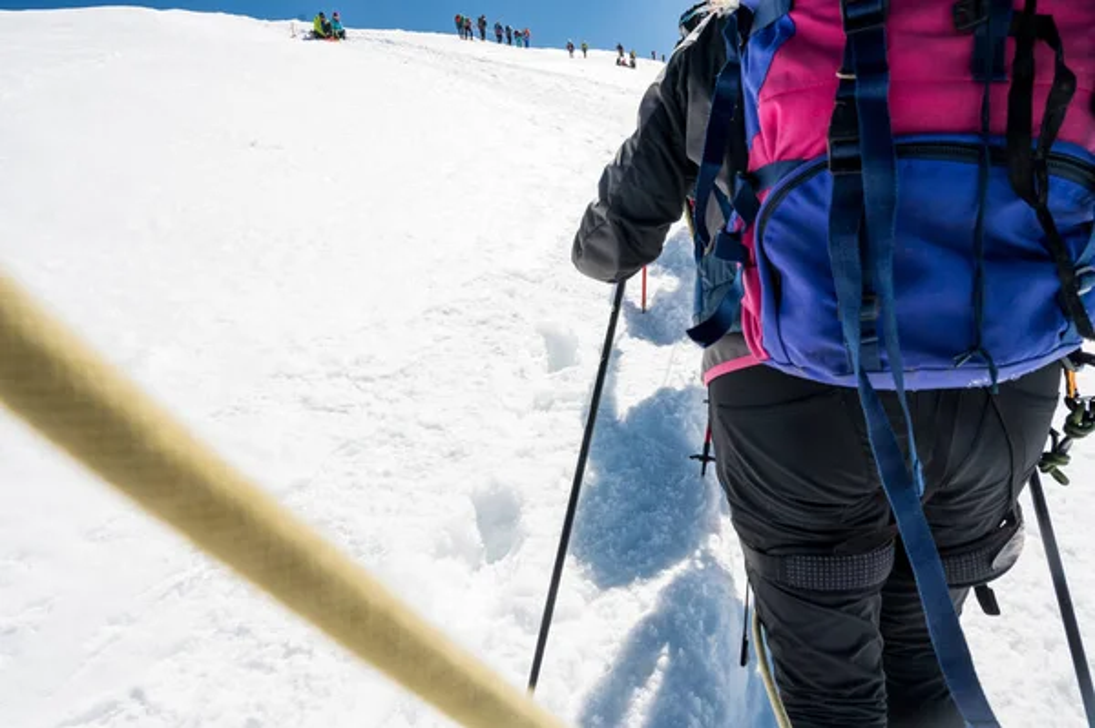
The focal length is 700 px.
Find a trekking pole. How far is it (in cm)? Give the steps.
Location: (573, 489)
Edges: (530, 690), (621, 281)
Span in pixels = √((621 - 530)² + (690 - 281)²) = 419 px
Actual span ≈ 65.8 cm
Distance = focal length × actual span / span in pixels = 700 × 65.8 / 419 = 109.9 cm
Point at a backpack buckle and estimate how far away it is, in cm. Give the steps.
Location: (844, 139)
Edges: (844, 101), (845, 174)
Span in pixels = √((845 - 844)² + (174 - 101)²) = 73 px
Actual span ≈ 6.2 cm
Distance = focal length × actual span / span in pixels = 700 × 6.2 / 73 = 59.5 cm
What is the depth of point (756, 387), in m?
0.769
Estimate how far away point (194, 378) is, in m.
1.450
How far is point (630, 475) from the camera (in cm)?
143.7
